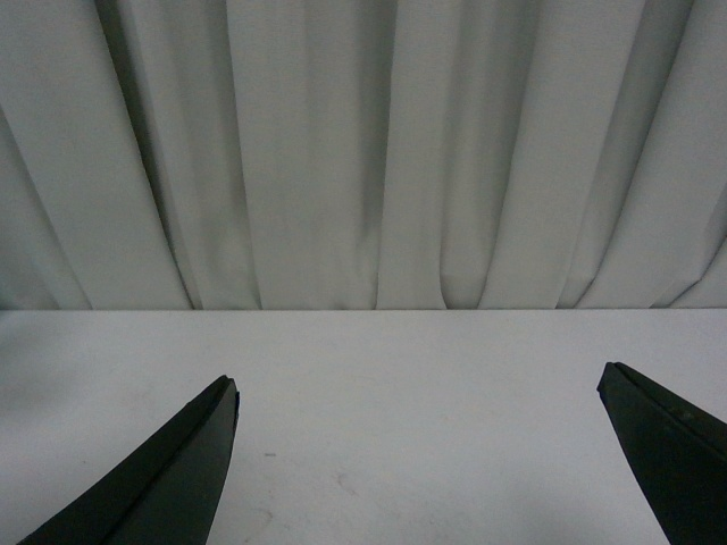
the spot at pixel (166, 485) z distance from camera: 7 cm
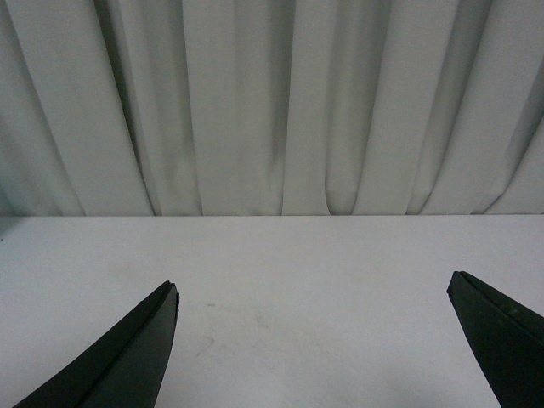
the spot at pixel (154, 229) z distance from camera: 58 cm
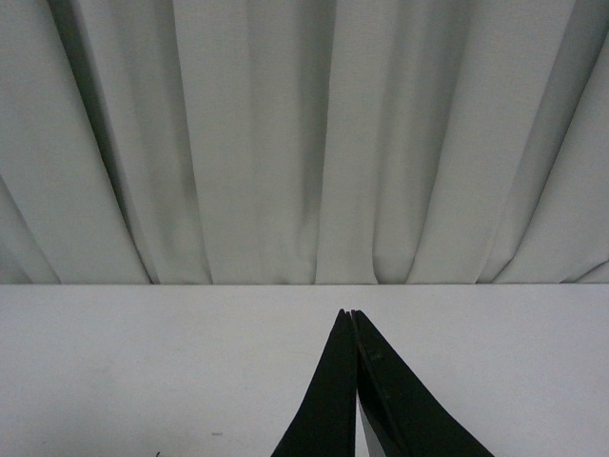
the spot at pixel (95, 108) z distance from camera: 40 cm
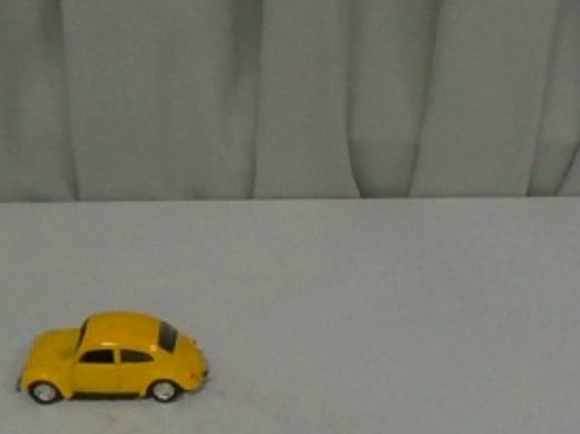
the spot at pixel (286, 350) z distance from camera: 53 cm
